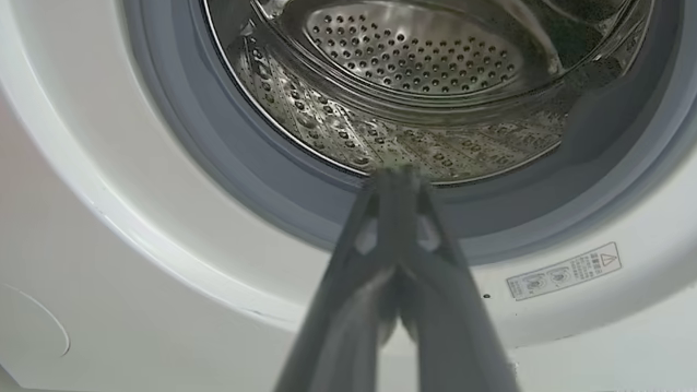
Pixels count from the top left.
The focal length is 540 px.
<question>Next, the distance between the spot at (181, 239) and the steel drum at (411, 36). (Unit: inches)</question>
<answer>16.0 inches or so.</answer>
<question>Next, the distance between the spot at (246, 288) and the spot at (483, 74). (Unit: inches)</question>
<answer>17.2 inches or so.</answer>
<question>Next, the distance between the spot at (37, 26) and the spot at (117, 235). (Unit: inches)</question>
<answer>5.9 inches or so.</answer>
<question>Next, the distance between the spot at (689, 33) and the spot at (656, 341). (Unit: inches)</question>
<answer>9.1 inches or so.</answer>
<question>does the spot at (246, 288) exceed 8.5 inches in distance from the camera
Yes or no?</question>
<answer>Yes.</answer>
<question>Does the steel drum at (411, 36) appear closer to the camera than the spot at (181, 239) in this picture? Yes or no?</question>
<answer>No.</answer>
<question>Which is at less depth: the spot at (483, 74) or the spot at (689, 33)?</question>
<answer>The spot at (689, 33) is closest.</answer>
